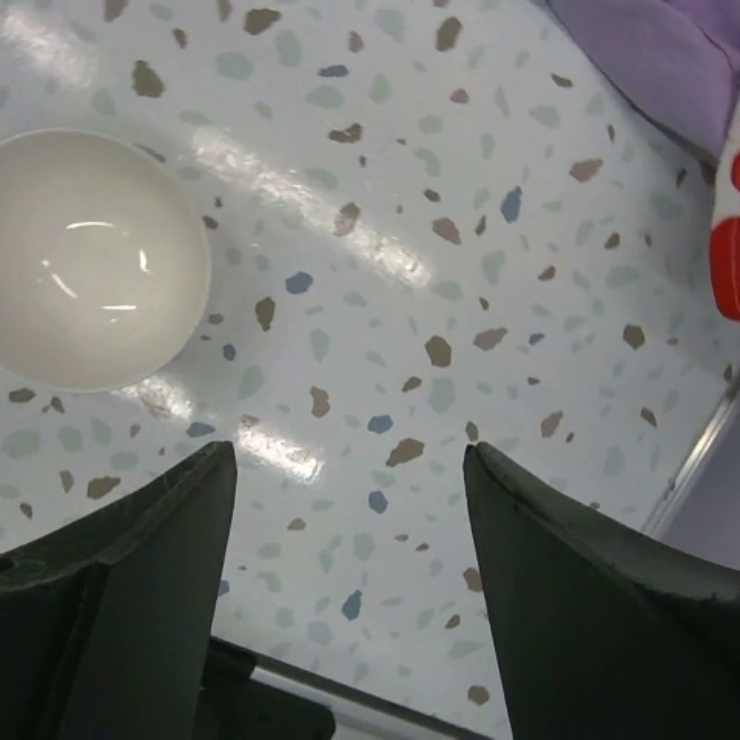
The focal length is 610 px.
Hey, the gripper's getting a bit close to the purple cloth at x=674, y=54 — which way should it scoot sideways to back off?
Left.
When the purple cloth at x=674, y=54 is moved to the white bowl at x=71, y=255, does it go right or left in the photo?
Left.
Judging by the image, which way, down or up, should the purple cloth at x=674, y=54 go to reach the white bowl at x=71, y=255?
Down.
